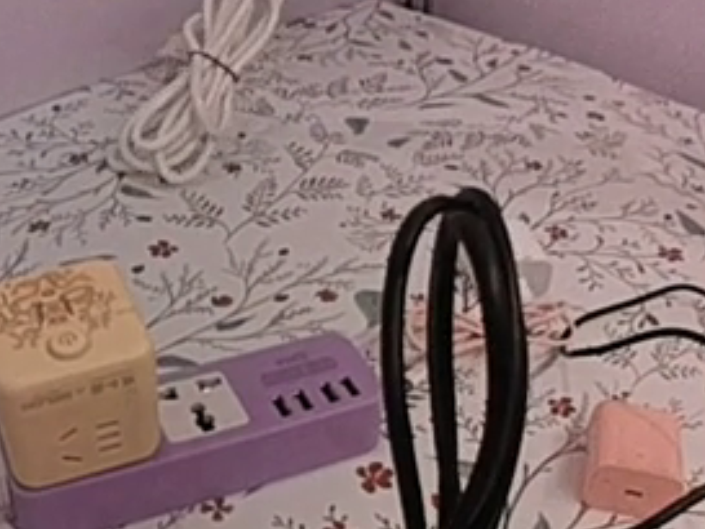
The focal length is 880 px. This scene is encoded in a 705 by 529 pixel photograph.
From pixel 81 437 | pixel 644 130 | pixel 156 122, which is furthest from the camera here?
pixel 644 130

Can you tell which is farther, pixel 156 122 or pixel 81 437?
pixel 156 122

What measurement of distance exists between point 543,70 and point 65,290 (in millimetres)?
591

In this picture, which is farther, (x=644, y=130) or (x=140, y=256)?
(x=644, y=130)

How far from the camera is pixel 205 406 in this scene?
34.7 cm

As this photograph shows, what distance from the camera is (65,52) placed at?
0.658m

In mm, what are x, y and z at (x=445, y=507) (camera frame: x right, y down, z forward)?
(20, 49, 176)

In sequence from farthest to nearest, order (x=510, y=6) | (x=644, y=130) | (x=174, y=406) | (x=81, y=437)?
(x=510, y=6) > (x=644, y=130) > (x=174, y=406) > (x=81, y=437)

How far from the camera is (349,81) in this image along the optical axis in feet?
2.376

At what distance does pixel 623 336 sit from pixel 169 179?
297 mm

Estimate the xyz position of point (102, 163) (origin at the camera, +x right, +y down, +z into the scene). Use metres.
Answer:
(-0.167, -0.069, 0.573)

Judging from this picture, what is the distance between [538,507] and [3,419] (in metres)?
0.219

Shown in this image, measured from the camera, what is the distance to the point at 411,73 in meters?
0.751

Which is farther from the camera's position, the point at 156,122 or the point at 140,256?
the point at 156,122

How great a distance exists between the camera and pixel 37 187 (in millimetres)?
542

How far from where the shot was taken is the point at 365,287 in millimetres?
479

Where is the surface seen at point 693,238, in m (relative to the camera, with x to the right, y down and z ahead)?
(0.228, -0.019, 0.561)

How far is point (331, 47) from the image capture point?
0.793m

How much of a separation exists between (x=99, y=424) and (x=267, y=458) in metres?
0.080

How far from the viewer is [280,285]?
0.473 meters

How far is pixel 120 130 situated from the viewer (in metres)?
0.623

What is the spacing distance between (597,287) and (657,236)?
0.089 metres

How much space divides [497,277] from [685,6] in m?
0.730
